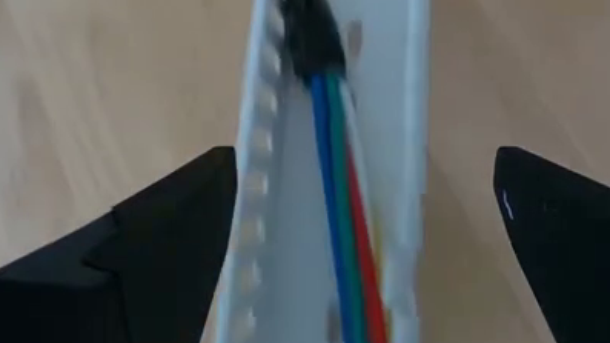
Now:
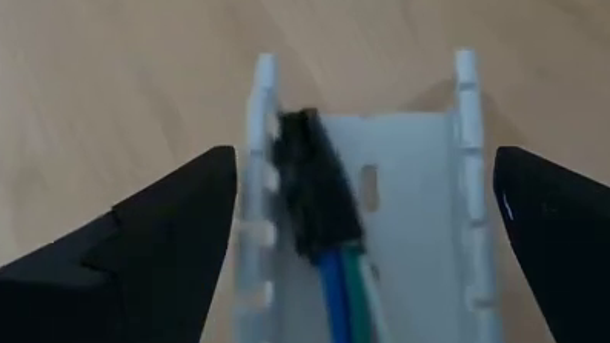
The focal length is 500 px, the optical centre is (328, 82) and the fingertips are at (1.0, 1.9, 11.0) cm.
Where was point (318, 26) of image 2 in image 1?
out of view
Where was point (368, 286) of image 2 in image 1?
[347, 106]
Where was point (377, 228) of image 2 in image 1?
[357, 70]
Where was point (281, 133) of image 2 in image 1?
out of view
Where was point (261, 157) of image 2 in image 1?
[268, 0]
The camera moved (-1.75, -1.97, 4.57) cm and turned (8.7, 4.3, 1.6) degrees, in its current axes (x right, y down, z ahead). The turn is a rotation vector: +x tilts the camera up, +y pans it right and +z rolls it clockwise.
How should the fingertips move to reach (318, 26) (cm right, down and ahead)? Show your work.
In image 1: out of view, so can't triangulate
Depth by eye ≈ 16.9 cm
Right of the camera = (x − centre x) × depth / focal length = (318 − 328) × 16.9 / 500 = -0.3 cm
Down from the camera = (y − centre y) × depth / focal length = (26 − 82) × 16.9 / 500 = -1.9 cm
From the fingertips = (right, down, depth) − fingertips = (-0.3, -1.9, 16.9) − (1.0, 1.9, 11.0) = (-1.3, -3.8, 5.9) cm
Between the fingers? no
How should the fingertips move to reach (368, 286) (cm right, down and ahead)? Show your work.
In image 1: (347, 106)
Lens distortion: small
Corrected for the turn = (347, 106) rotated by (-8.7, -4.3, -1.6) degrees = (311, 183)
Parallax in y = 183 − 286 = -103 px
Pixels from centre = 183 − 82 = 101 px
Depth = (focal length × move down − pixels from centre × move ahead) / parallax = (500 × (-1.97) − 101 × 4.57) / (-103) = (-985 − 461.57) / (-103) = -1446.57 / (-103) = 14.0 cm
Right of the camera = (x − centre x) × depth / focal length = (368 − 328) × 14.0 / 500 = 1.1 cm
Down from the camera = (y − centre y) × depth / focal length = (286 − 82) × 14.0 / 500 = 5.7 cm
From the fingertips = (right, down, depth) − fingertips = (1.1, 5.7, 14.0) − (1.0, 1.9, 11.0) = (0.1, 3.8, 3.0) cm
Between the fingers? no
